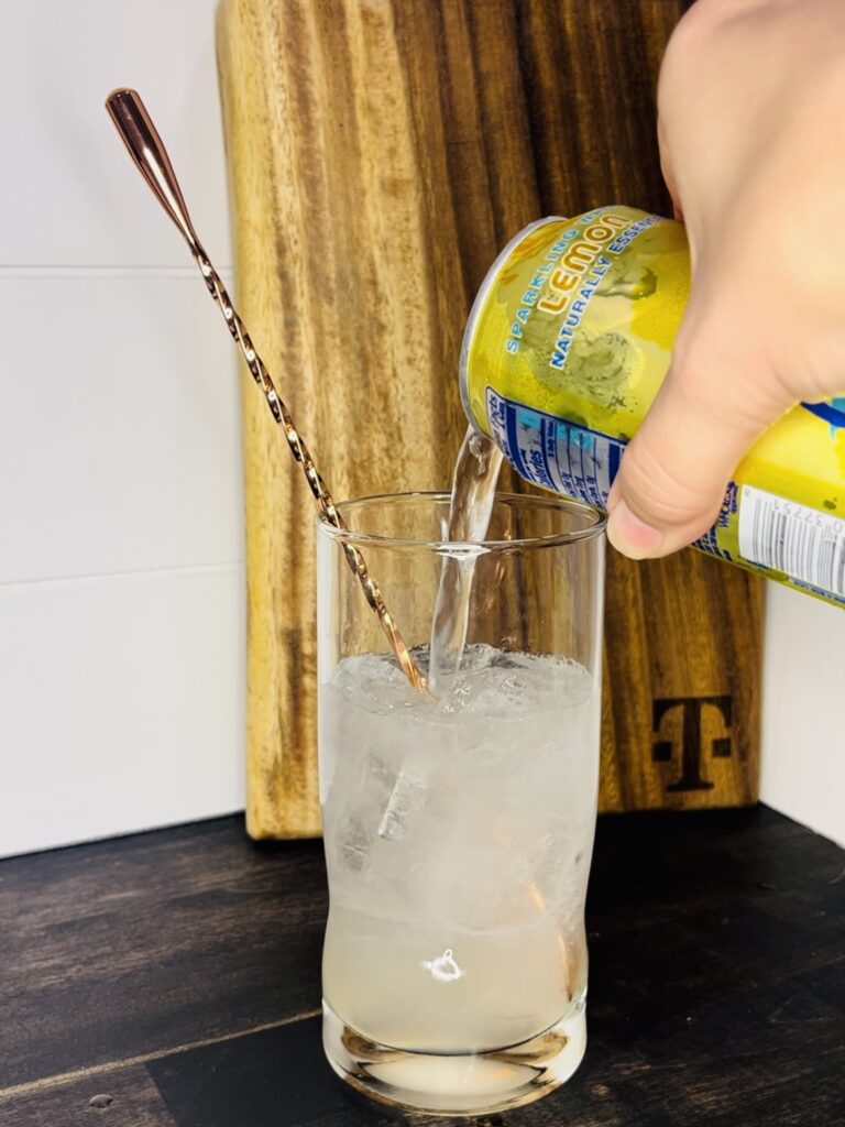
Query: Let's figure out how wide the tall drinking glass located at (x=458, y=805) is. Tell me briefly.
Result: 6.3 cm
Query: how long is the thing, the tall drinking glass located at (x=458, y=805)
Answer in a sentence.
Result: It's 14.3 cm long.
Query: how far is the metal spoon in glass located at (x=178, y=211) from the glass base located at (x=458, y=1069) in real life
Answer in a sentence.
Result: It's about 21.6 cm.
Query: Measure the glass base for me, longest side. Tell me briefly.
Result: 5.7 cm or so.
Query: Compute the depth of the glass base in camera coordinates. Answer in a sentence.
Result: It's 46.1 cm away.
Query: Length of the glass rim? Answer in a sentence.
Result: I'd guess 6.6 cm.
